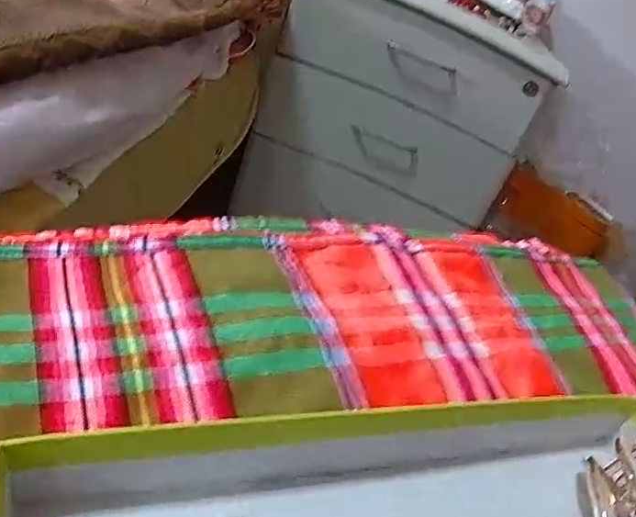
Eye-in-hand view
> I'd like to know the distance between the spot at pixel (x=462, y=1) and the spot at pixel (x=128, y=401). I need it in mm.
Roughly 822 millimetres in a straight line.
> I'd like to know the distance between the spot at pixel (x=7, y=98) and the spot at pixel (x=256, y=62). I need it in mm.
Roughly 509 millimetres in a straight line.
> I'd like to know the distance between the spot at pixel (x=494, y=410) and the spot at pixel (x=26, y=89). I need it in mm.
Roughly 382 millimetres in a straight line.
> Please tell me the depth of the spot at pixel (x=26, y=89) as seen from the camera. I need it in mm.
Somewhere near 378 millimetres.
> What's the distance from my viewpoint to the spot at pixel (x=494, y=410)? I need it in mm.
Its depth is about 196 millimetres.
> 300 millimetres: is the spot at pixel (x=7, y=98) farther than that from the camera? Answer yes or no.
Yes.
> Relative to the camera, is the spot at pixel (x=128, y=401) farther off than the spot at pixel (x=462, y=1)? Answer yes or no.
No.
> Camera-to-spot at pixel (x=348, y=95) range? I need it in mm.
Around 822 millimetres.
